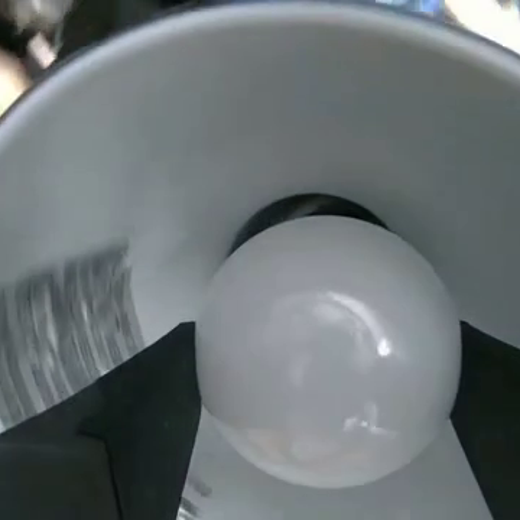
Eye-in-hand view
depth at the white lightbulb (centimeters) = 8
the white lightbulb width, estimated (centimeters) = 5
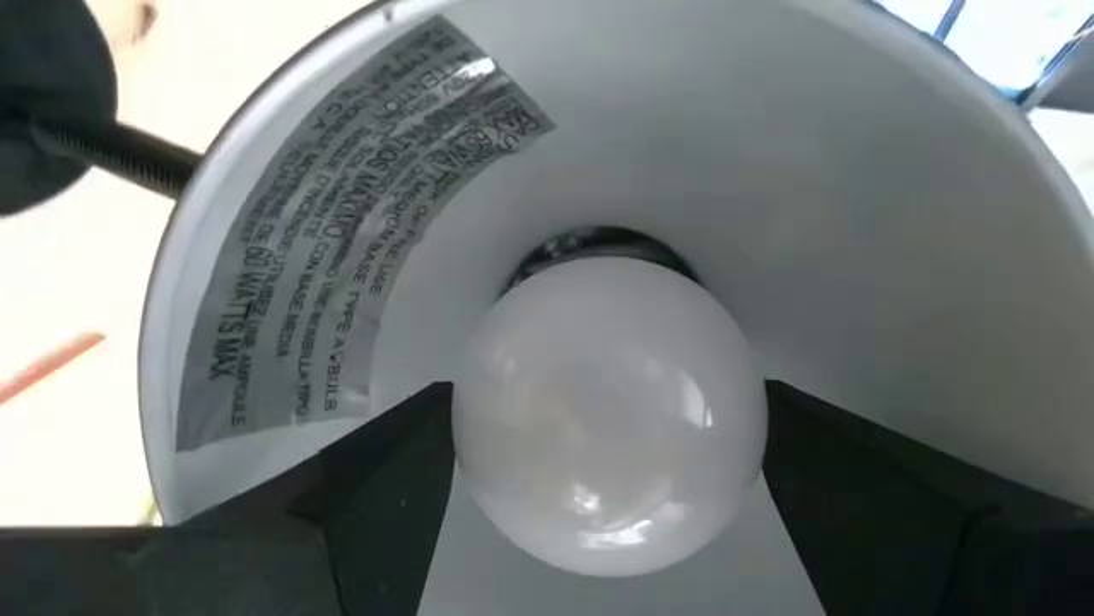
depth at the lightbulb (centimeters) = 9
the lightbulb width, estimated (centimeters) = 5
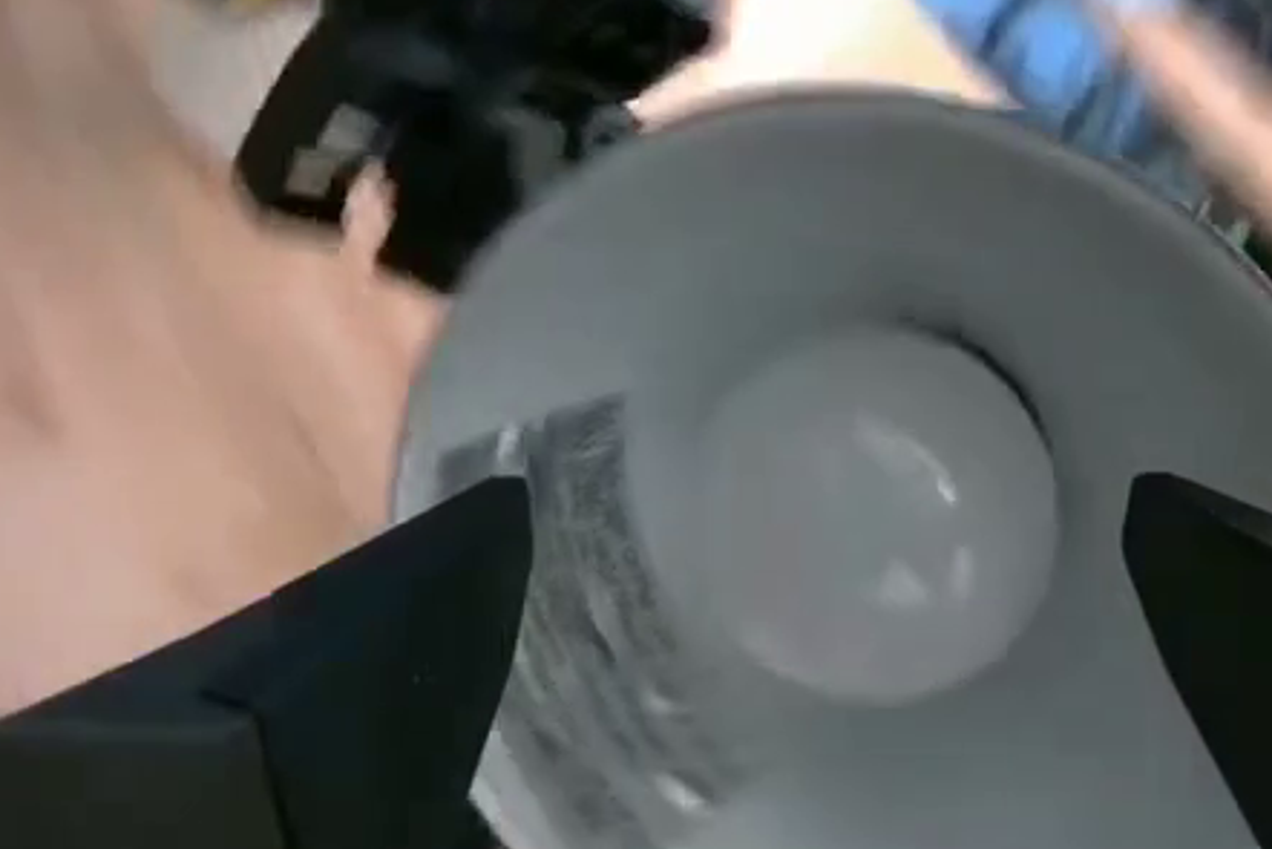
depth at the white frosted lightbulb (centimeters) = 18
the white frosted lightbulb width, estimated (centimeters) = 7
